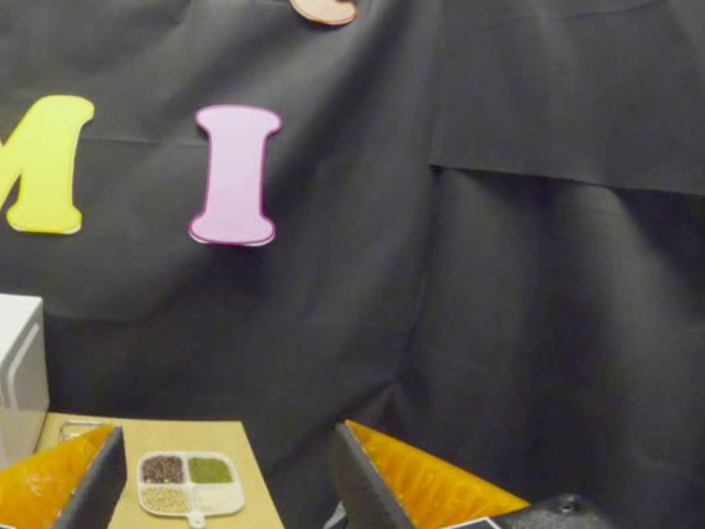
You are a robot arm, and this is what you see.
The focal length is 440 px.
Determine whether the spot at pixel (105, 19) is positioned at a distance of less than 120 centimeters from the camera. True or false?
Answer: True
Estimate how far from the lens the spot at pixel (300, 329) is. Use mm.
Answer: 906 millimeters
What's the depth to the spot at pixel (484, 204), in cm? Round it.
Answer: 82 centimeters
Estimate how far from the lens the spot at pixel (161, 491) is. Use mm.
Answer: 494 millimeters
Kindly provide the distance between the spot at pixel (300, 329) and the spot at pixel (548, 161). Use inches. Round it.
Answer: 25 inches
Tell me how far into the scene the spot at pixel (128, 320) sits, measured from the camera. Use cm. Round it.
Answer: 74 centimeters
